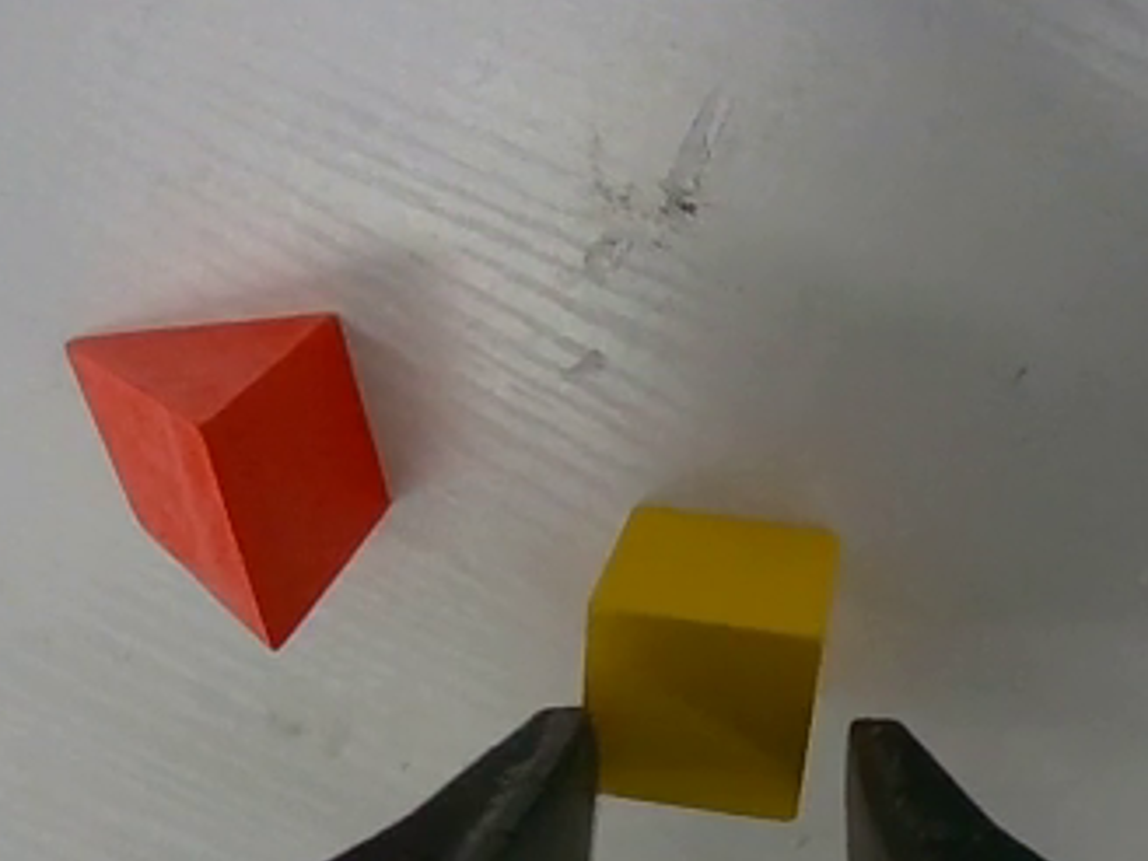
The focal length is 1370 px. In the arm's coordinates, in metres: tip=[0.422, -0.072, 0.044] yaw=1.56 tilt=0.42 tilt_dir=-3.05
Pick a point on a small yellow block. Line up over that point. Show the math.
Small yellow block: at (708, 607)
Spot straight below the gripper: (719, 742)
Offset right in the image ≈ -0.001 m
Offset up in the image ≈ 0.016 m
Image right, in the arm's axes = (cos(yaw), sin(yaw)) = (cos(1.56), sin(1.56)) = (0.011, 1.000)
Image up, in the arm's axes = (-sin(yaw), cos(yaw)) = (-1.000, 0.011)
Move = offset right × image right + offset up × image up = -0.001 × (0.011, 1.000) + 0.016 × (-1.000, 0.011) = (-0.016, -0.001) m
New position = tip + move = (0.422, -0.072) + (-0.016, -0.001) = (0.406, -0.073) m
Distance to move = √((-0.016)² + (-0.001)²) = 0.016 m
Already lined up (within 0.02 m)? 0.016 < 0.02, so yes
